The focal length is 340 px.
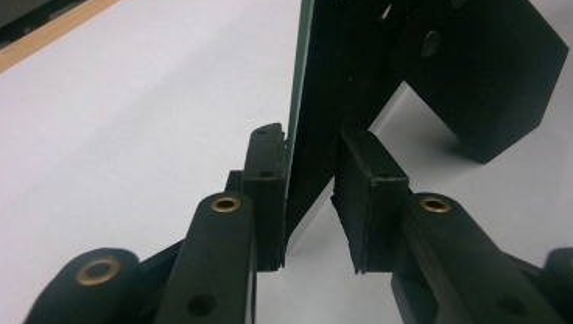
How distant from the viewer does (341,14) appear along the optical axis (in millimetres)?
87

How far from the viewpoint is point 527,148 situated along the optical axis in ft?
0.602

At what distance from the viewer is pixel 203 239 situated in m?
0.066

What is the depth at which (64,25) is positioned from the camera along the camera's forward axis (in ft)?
1.190

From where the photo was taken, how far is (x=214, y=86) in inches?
9.84

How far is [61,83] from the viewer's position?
0.275 m

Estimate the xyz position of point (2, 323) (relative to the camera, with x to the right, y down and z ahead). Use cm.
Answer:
(-13.1, 7.4, 15.4)

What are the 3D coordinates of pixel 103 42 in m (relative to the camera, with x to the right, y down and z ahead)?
(-0.166, -0.108, 0.308)

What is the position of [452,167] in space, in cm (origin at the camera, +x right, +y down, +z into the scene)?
(9.0, 0.3, 18.1)

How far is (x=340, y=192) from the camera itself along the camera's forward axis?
103mm

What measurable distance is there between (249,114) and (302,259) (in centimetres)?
10.8

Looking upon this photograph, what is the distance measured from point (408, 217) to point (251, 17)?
27.9cm

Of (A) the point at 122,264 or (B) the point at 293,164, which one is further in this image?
(B) the point at 293,164

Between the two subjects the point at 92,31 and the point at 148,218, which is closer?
the point at 148,218

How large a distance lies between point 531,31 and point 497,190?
0.075 metres

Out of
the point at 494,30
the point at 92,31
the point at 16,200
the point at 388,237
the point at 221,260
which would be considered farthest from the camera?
the point at 92,31

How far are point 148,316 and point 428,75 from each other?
13.6cm

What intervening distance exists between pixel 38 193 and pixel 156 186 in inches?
2.94

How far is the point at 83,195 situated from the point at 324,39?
178mm

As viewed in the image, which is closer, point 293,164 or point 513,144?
point 293,164

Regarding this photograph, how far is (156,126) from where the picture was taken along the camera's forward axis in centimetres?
22.9

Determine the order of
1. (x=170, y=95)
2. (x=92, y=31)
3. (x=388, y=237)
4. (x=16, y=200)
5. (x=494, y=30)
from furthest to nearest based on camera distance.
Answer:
(x=92, y=31), (x=170, y=95), (x=16, y=200), (x=494, y=30), (x=388, y=237)

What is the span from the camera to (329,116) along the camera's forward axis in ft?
0.340
